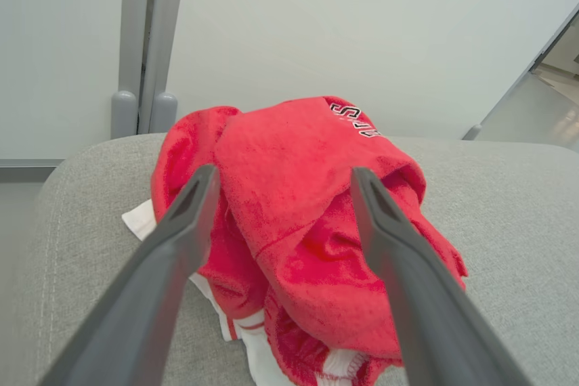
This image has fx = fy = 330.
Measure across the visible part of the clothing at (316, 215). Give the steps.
True span ≈ 14.3 cm
Edge pixels: (222, 309), (390, 143)
Apparent span = √((390 − 222)² + (309 − 143)²) = 236 px
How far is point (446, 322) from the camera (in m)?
0.060
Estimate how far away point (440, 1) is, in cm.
68.2
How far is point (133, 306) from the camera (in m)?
0.064
